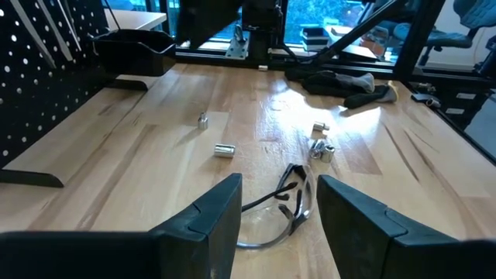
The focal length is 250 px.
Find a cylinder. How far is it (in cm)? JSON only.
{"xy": [225, 150], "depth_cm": 34.2}
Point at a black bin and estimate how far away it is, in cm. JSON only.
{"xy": [136, 51], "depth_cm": 38.4}
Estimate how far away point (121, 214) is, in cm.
26.2
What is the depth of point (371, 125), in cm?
44.4
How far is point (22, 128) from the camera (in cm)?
29.3
